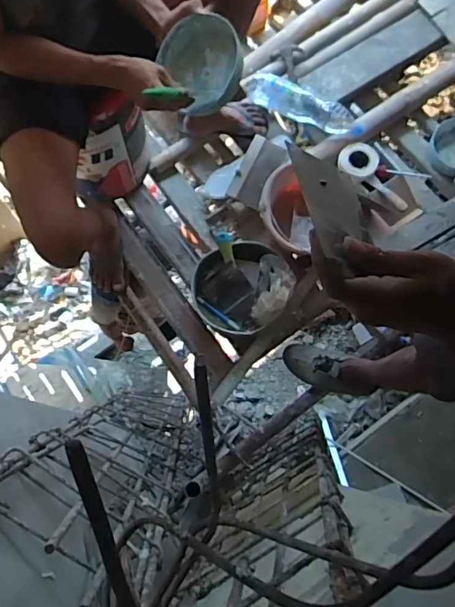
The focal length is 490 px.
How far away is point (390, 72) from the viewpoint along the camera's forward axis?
1.490 metres

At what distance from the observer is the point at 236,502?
1.298m

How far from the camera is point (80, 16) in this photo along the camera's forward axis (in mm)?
1060

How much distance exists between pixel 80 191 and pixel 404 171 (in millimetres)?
912

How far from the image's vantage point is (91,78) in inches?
35.58

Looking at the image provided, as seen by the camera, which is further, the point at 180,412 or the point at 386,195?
the point at 180,412

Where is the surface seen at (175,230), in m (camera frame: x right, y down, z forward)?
(-0.151, -0.213, 1.433)

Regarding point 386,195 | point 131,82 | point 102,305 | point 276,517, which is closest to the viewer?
point 131,82

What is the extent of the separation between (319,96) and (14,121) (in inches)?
34.15

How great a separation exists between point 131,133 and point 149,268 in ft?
1.194

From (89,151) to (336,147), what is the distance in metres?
0.689

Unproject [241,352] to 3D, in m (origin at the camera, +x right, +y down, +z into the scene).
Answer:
(0.038, 0.138, 1.369)

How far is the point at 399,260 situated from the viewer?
0.356 meters

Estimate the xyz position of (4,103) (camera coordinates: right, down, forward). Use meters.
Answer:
(-0.441, -0.396, 0.967)

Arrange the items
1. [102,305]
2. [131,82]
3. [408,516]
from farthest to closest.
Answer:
[102,305], [131,82], [408,516]

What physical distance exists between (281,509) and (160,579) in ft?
1.400

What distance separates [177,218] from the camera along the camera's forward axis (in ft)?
4.726

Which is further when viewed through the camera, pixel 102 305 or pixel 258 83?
pixel 102 305

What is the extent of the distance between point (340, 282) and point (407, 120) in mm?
1343

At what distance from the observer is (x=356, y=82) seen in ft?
4.786

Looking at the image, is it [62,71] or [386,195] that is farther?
[386,195]

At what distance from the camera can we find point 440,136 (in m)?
1.474

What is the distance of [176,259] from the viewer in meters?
1.392
